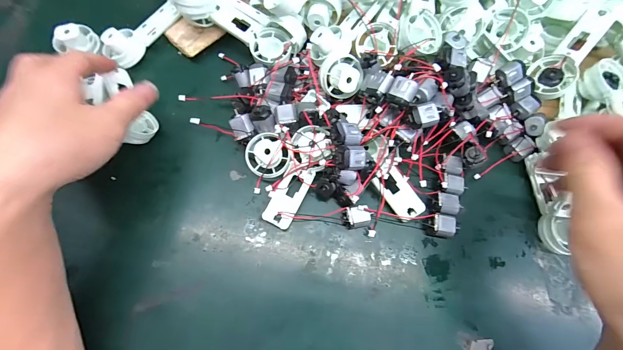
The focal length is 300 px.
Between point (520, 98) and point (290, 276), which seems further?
point (520, 98)

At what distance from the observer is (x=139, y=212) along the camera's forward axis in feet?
0.89

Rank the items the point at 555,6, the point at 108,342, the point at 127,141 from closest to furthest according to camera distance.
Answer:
the point at 108,342 → the point at 127,141 → the point at 555,6

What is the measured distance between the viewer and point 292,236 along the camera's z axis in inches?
10.66

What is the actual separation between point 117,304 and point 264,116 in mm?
196

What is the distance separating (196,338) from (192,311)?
21 millimetres

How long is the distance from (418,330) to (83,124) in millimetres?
289

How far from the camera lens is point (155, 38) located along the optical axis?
1.056 ft

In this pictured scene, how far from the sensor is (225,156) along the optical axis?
11.63 inches

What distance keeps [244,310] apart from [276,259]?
0.05 metres

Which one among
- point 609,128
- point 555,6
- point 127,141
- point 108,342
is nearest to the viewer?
point 609,128

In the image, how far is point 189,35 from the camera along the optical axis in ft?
1.05

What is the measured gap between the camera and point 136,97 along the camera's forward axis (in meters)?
0.24

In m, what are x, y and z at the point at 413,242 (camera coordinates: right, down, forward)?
(0.092, 0.061, 0.274)

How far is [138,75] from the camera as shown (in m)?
0.31

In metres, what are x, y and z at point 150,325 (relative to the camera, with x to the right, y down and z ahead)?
(-0.129, 0.121, 0.242)

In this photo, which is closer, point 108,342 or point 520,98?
point 108,342

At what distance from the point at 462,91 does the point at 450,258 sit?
5.74 inches

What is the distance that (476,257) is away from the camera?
27.1cm

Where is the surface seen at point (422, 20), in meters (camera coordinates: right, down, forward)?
(0.102, -0.142, 0.278)

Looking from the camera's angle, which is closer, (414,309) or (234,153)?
(414,309)

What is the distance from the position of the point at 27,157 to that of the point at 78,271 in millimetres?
130

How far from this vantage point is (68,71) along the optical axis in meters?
0.21
